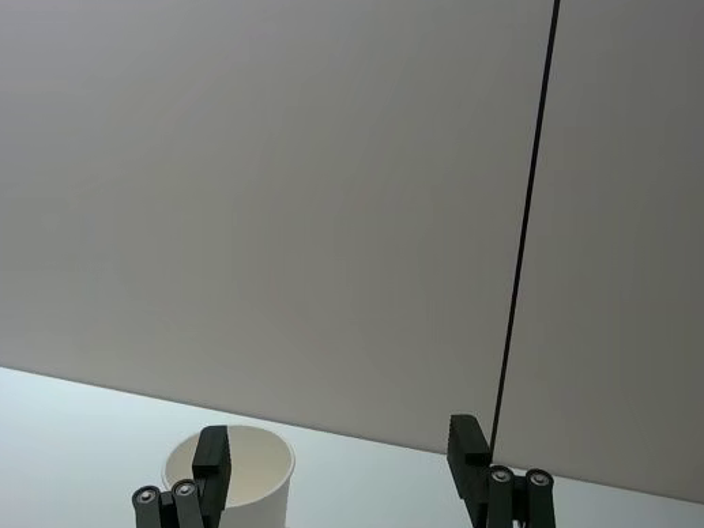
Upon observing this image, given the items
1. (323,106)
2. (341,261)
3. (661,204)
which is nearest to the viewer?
(661,204)

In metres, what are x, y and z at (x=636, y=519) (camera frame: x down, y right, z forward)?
(0.219, 0.243, 0.460)

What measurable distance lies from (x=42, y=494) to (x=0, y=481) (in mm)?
51

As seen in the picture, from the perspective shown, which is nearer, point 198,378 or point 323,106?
point 323,106

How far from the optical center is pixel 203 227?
0.538m

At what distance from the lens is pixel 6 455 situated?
1.687 feet

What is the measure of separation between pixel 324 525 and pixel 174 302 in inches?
11.04

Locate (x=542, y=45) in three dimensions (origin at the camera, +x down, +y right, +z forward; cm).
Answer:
(-16.2, 14.1, 40.8)

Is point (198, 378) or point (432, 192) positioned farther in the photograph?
point (198, 378)

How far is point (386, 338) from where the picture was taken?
521 millimetres

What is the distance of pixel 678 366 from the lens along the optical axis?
0.452m

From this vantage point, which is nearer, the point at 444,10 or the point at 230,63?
the point at 444,10

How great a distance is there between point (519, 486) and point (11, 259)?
0.658 metres

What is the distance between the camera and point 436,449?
21.35 inches

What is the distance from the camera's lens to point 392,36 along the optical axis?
43.4cm

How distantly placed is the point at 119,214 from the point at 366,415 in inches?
13.27

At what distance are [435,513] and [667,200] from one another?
0.317 m

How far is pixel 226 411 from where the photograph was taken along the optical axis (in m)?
0.606

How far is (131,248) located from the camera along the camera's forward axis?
570mm

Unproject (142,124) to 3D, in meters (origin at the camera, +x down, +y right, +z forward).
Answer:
(-0.137, -0.205, 0.518)

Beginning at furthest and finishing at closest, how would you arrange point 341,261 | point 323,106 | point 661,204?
point 341,261, point 323,106, point 661,204

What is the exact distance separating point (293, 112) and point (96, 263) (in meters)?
0.292

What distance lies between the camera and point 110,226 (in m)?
0.567
